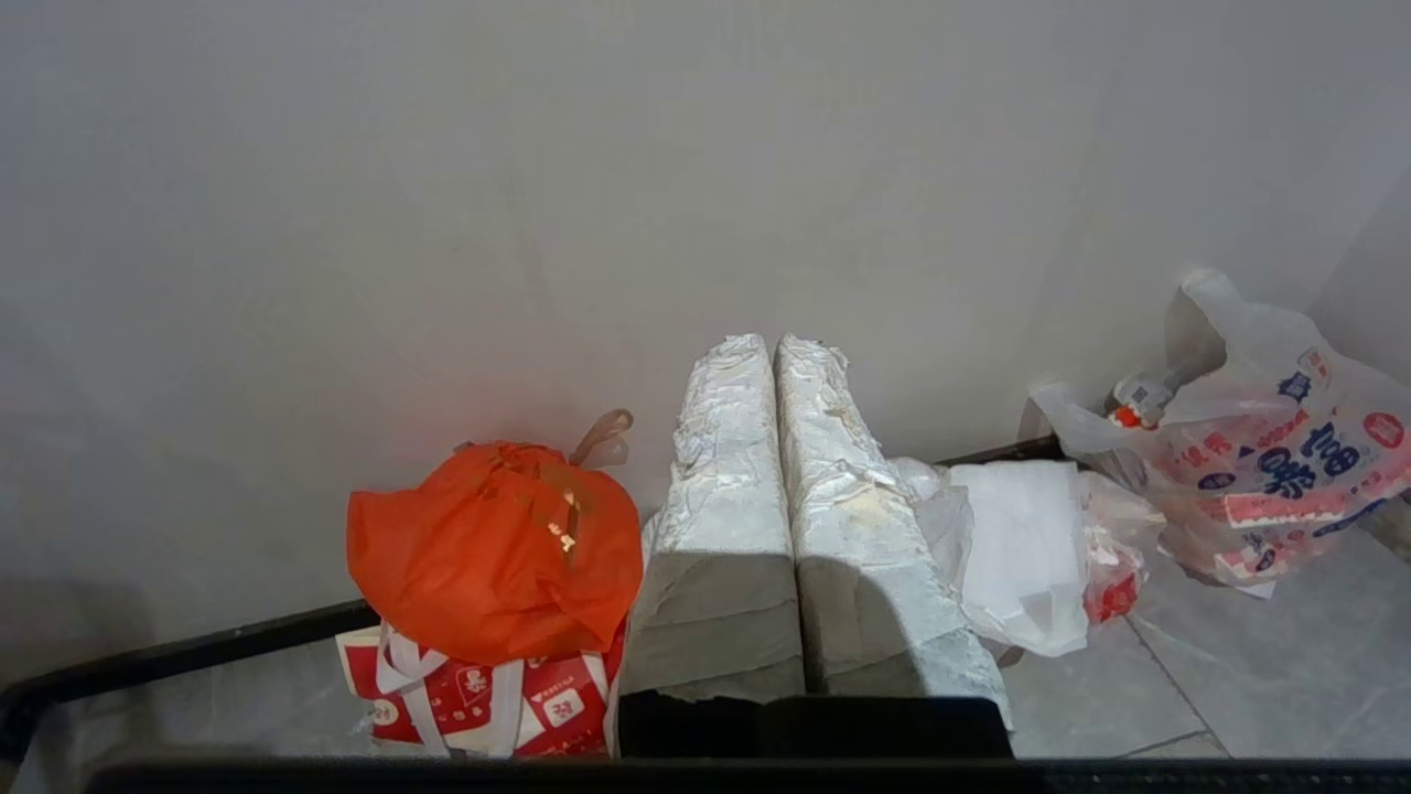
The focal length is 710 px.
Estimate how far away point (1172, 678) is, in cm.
76.8
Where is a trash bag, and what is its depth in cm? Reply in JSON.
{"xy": [1266, 461], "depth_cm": 76.2}
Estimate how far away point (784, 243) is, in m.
0.65
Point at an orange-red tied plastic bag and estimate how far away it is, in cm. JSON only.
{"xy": [492, 553], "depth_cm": 57.3}
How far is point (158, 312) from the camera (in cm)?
54.7
